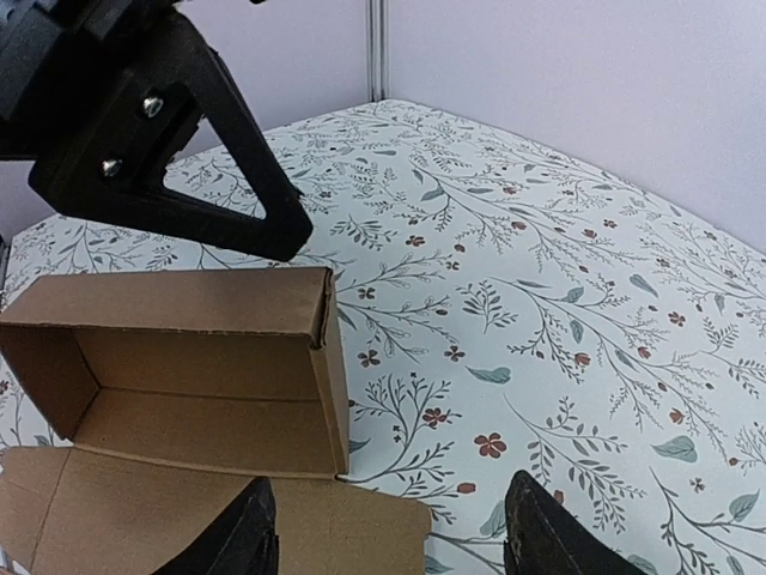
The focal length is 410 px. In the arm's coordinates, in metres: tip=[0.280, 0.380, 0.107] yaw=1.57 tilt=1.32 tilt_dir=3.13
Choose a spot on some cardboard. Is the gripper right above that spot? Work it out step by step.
Cardboard: pixel (189, 383)
Going straight down, the gripper lands at: (381, 567)
Gap right in the image: about -0.113 m
Gap up in the image: about 0.094 m
Image right, in the arm's axes = (cos(yaw), sin(yaw)) = (cos(1.57), sin(1.57)) = (0.001, 1.000)
Image up, in the arm's axes = (-sin(yaw), cos(yaw)) = (-1.000, 0.001)
Move = gap right * image right + gap up * image up = -0.113 * (0.001, 1.000) + 0.094 * (-1.000, 0.001) = (-0.094, -0.113) m
Goal = tip + move = (0.280, 0.380) + (-0.094, -0.113) = (0.186, 0.267) m
Length of the move = sqrt((-0.094)^2 + (-0.113)^2) = 0.147 m
Lined up (within 0.02 m)? 0.147 >= 0.02, so no
